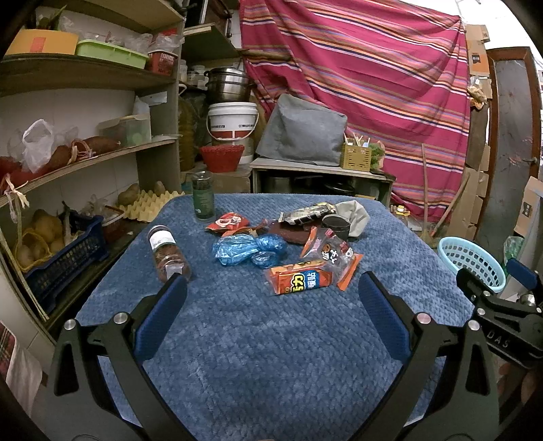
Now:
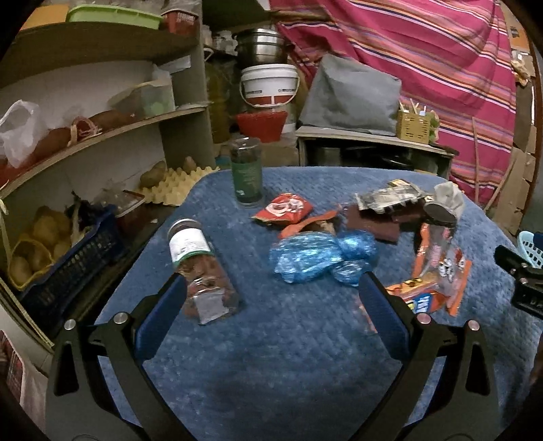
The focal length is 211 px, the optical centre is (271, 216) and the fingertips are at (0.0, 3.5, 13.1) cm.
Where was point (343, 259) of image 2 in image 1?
[258, 250]
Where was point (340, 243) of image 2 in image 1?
[257, 241]
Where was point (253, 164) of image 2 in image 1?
[207, 191]
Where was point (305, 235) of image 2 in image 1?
[235, 236]
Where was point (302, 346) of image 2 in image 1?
[228, 298]
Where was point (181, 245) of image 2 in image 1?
[158, 238]
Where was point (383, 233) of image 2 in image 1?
[295, 238]
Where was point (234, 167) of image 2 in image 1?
[194, 192]
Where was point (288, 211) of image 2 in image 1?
[230, 224]
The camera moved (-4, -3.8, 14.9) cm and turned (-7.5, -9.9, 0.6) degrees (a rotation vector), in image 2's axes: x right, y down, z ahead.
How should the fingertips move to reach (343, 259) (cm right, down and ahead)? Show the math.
Same point in image 1: (258, 250)
Lens distortion: too large to triangulate
Estimated depth ≈ 23.0 cm
Right of the camera ≈ 8.3 cm
Down from the camera ≈ 4.9 cm
From the fingertips = (right, down, depth) - fingertips = (8.3, 4.9, 23.0) - (0.0, 3.5, 13.1) = (8.3, 1.4, 9.9) cm
Is that point where the fingertips would close? no
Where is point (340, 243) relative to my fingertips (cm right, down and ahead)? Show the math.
Same point in image 1: (257, 241)
Lens distortion: too large to triangulate
Estimated depth ≈ 23.6 cm
Right of the camera ≈ 8.1 cm
Down from the camera ≈ 3.2 cm
From the fingertips = (right, down, depth) - fingertips = (8.1, 3.2, 23.6) - (0.0, 3.5, 13.1) = (8.1, -0.3, 10.5) cm
Is that point where the fingertips would close? no
